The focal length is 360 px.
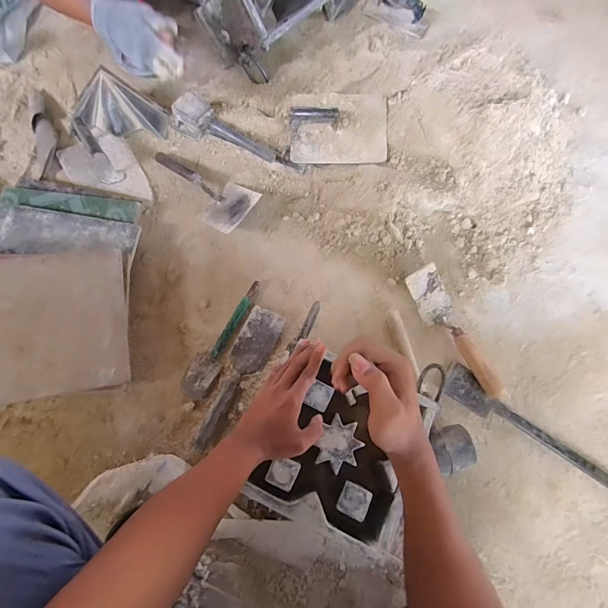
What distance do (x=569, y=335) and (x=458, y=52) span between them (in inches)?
25.49

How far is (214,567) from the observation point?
1.893 ft

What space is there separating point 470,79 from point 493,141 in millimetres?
147

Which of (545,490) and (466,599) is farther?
(545,490)

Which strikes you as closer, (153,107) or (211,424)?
(211,424)

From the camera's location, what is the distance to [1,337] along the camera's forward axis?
0.592 metres

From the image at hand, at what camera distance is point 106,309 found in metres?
0.634

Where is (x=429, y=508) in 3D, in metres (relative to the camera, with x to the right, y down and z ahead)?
(0.113, 0.183, 0.325)

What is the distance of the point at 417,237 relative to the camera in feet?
2.530

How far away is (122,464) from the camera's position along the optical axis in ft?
2.033

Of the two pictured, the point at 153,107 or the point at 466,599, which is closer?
the point at 466,599

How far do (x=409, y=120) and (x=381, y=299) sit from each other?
39.5cm

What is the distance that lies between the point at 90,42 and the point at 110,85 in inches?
10.59

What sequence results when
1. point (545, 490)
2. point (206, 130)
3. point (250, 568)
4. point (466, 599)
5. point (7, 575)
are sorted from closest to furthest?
point (7, 575) < point (466, 599) < point (250, 568) < point (545, 490) < point (206, 130)

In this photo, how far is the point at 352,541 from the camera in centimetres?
48.0

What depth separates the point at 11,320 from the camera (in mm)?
602

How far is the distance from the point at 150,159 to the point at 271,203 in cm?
29.7

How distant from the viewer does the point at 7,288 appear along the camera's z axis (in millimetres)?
617

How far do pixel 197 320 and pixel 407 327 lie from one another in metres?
0.411

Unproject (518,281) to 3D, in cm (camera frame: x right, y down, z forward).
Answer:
(44.8, -4.7, 75.8)

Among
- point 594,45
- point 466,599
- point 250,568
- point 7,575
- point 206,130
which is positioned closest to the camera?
point 7,575

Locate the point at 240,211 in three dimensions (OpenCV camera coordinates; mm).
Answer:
(-126, -184, 723)

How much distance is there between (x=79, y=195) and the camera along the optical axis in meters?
0.740
